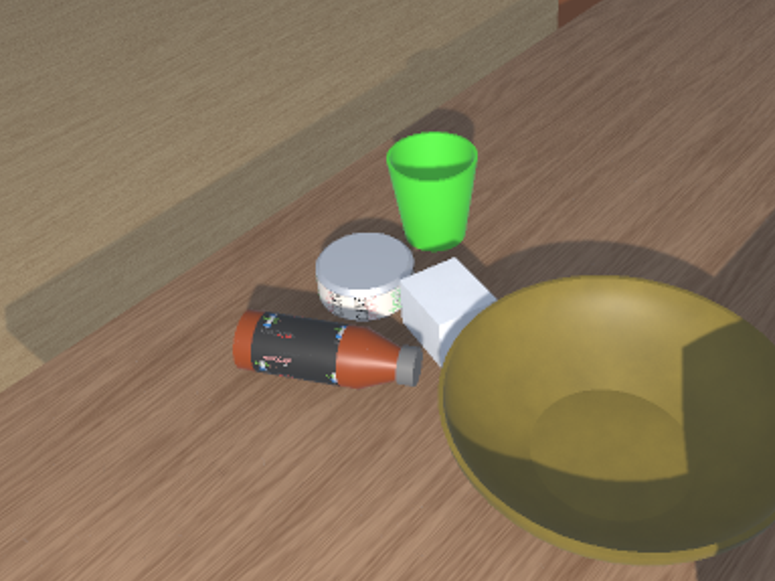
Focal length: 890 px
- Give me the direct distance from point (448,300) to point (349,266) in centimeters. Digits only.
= 10.3
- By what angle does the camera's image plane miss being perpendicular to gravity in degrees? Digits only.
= 48
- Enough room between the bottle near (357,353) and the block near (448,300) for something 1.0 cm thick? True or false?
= True
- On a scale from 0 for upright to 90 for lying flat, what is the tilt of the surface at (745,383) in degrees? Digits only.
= 45
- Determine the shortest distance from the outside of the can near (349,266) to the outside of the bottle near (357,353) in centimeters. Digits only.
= 3.4
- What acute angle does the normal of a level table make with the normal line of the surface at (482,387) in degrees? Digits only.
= 41
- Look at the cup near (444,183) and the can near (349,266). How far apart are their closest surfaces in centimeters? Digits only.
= 2.5
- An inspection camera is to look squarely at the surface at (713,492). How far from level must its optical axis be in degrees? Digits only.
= 59
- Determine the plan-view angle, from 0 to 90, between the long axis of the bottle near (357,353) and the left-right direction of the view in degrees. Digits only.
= 16
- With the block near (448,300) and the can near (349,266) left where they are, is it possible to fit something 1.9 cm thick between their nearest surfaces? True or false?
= False
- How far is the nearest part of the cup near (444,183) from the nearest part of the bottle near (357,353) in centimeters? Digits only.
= 13.6
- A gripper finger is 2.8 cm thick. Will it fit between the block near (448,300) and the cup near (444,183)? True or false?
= True
